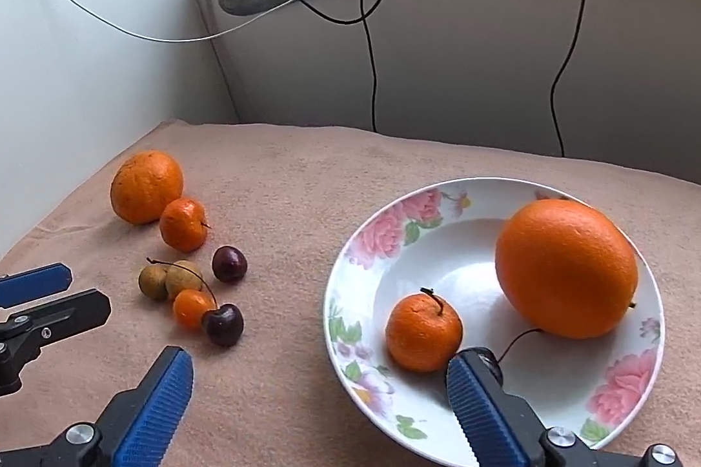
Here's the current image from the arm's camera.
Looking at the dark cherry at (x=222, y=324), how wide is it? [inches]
0.9 inches
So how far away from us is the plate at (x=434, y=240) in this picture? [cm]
23.2 centimetres
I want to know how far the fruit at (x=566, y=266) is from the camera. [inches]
5.7 inches
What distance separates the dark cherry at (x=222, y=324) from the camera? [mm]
220 millimetres
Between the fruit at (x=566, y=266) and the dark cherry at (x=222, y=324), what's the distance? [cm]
18.1 centimetres
